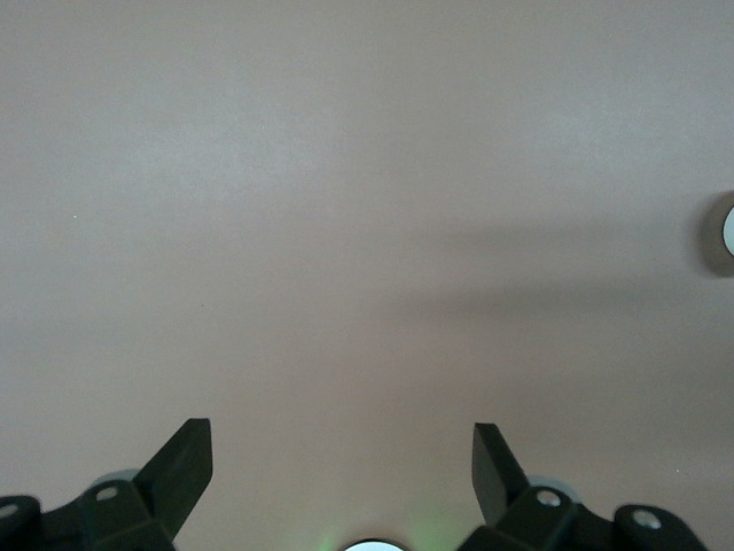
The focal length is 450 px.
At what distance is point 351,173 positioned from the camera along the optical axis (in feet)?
1.94

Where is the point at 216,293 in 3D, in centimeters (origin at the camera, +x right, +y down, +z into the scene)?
(-21.5, 1.8, 61.7)

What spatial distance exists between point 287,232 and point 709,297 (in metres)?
0.60

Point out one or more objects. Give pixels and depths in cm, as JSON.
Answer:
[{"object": "table", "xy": [342, 449], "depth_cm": 65.8}]

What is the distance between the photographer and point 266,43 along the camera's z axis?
55.8 centimetres

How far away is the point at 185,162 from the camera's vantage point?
584 mm

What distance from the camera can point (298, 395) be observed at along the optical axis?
0.64m

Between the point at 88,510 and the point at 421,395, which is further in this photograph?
the point at 421,395

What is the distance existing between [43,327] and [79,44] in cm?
38.3

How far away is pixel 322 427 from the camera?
0.65 metres

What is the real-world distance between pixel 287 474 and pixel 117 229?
42.7 centimetres

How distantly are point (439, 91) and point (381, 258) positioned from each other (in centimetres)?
23.0

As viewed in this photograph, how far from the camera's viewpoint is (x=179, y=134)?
1.896 ft

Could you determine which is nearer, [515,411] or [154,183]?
[154,183]

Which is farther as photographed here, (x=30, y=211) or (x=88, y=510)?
(x=30, y=211)

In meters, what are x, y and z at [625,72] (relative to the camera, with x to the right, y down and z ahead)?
(0.330, -0.268, 0.569)

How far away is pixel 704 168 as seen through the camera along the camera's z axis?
0.59 metres

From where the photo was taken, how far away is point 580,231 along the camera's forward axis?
605 millimetres
